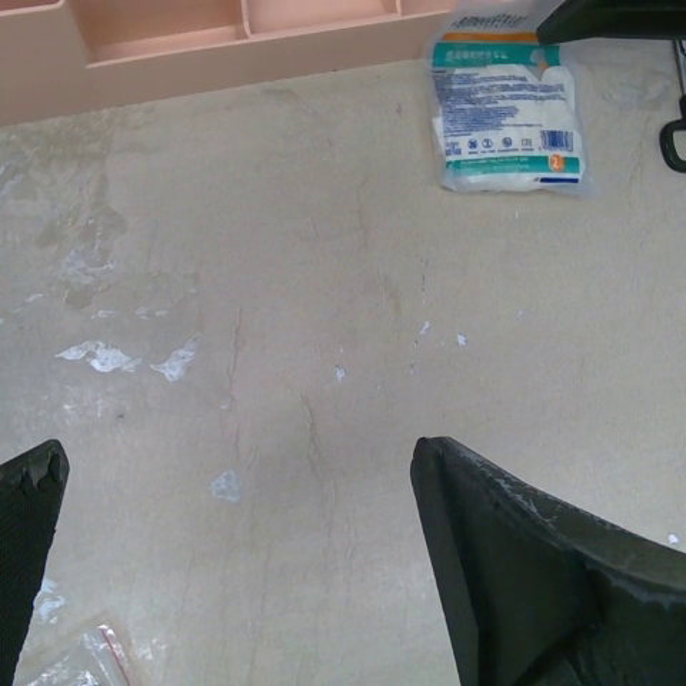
[INFO] lateral correction for the white printed packet seen at (508, 127): right
[INFO] the white printed packet seen at (508, 127) offset from the jaw tips along pointing direction: 9.4 inches
